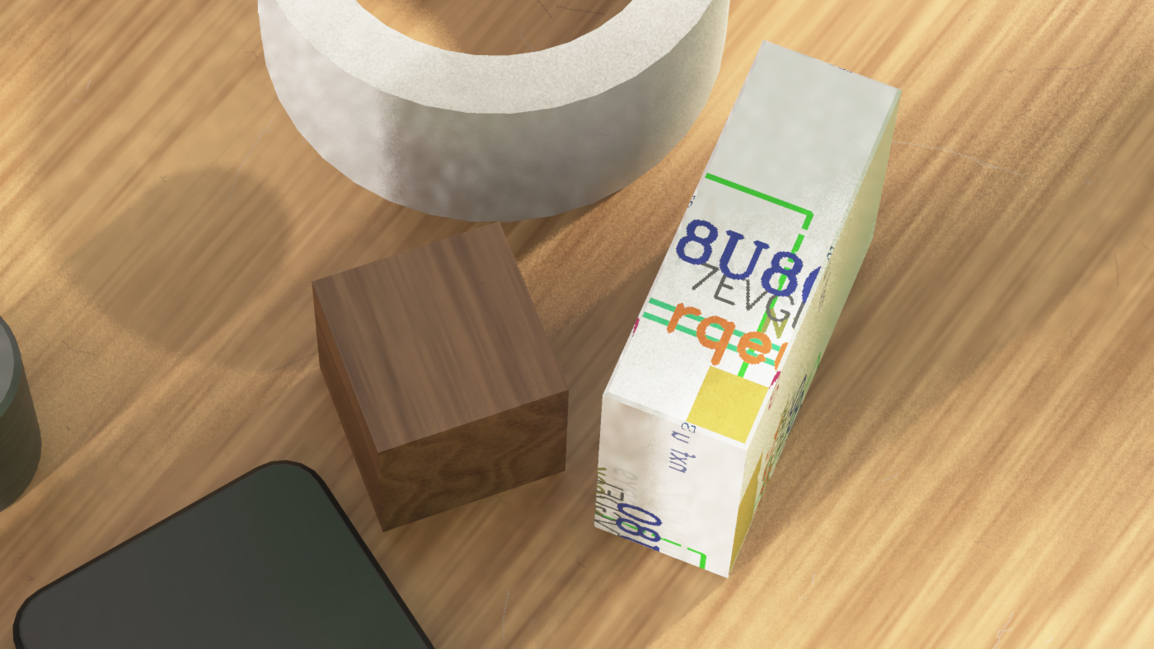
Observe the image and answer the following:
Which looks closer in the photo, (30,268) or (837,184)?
(837,184)

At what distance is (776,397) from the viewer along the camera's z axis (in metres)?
0.75

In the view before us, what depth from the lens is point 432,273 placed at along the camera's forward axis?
0.77 m

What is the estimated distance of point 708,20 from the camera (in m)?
0.80

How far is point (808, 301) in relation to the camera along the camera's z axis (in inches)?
29.21

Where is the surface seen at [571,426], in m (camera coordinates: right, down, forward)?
(-0.001, 0.021, 0.802)

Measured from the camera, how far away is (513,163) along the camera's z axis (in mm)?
799

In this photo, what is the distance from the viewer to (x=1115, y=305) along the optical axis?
81.7cm

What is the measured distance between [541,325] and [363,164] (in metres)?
0.07

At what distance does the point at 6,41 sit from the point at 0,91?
0.041 ft

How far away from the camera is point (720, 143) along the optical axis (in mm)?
757

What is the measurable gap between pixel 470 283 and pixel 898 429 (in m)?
0.10

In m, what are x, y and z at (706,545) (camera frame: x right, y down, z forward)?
(0.026, 0.045, 0.776)

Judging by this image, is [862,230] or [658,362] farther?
[862,230]

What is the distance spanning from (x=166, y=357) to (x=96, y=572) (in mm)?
55

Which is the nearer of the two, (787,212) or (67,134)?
(787,212)

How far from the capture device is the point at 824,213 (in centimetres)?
75.0

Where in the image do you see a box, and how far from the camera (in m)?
(743, 308), 0.741 m
